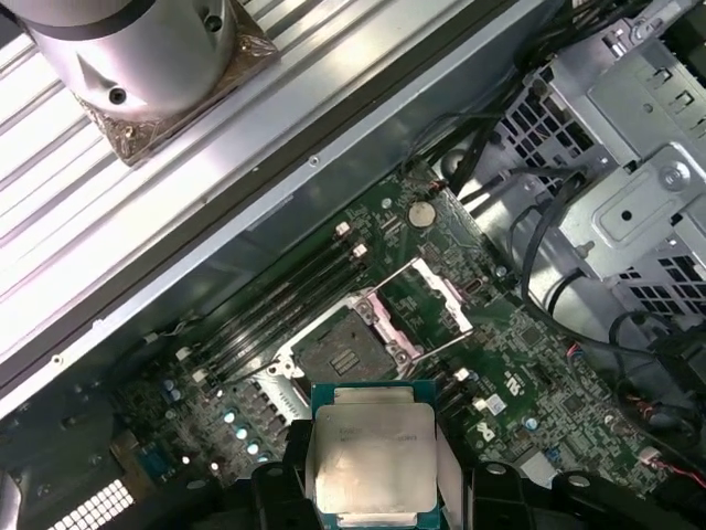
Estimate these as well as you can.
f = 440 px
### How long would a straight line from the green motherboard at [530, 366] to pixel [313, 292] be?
17.1 cm

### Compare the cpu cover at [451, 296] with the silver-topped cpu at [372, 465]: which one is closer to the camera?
The silver-topped cpu

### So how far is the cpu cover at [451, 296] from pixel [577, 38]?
17.9 cm

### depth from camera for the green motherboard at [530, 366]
32.6 cm

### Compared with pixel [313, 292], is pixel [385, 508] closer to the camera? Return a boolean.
True

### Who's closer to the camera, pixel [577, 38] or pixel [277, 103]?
Pixel [577, 38]

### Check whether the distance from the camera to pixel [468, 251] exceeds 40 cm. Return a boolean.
False

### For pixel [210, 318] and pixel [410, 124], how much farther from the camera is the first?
8.0 cm

